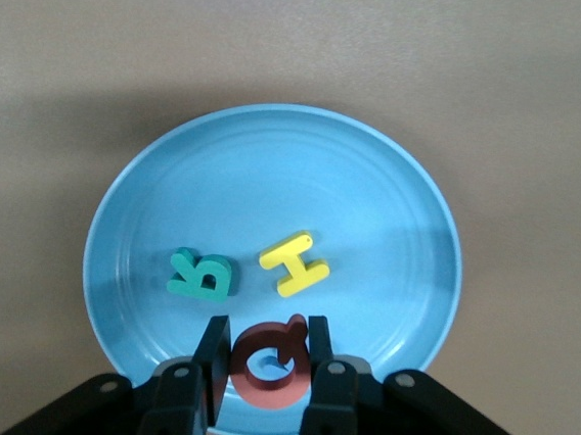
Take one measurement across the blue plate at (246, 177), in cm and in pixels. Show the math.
Physical size ≈ 18.8 cm
Edges: (86, 246), (457, 239)
Size in pixels = sqrt((457 - 86)^2 + (246 - 239)^2) = 371 px
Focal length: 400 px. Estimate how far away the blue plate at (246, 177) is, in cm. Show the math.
Depth = focal length * physical size / size in pixels = 400 * 18.8 / 371 = 20.3 cm
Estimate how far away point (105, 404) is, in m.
0.101
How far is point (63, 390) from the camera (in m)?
0.246
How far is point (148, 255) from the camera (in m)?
0.216
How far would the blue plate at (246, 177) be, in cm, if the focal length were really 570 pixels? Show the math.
Depth = focal length * physical size / size in pixels = 570 * 18.8 / 371 = 28.9 cm
